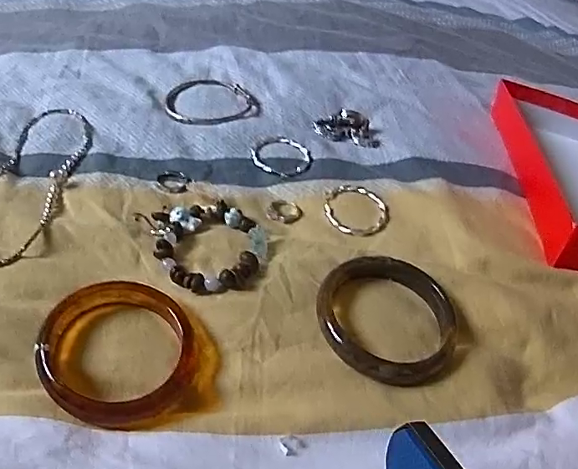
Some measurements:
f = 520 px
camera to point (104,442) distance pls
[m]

0.187 m

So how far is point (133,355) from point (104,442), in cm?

4.7 cm

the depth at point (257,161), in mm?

341 mm

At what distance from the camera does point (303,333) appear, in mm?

242 mm

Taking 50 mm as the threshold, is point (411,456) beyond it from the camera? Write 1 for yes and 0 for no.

1

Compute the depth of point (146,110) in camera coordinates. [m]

0.373 m

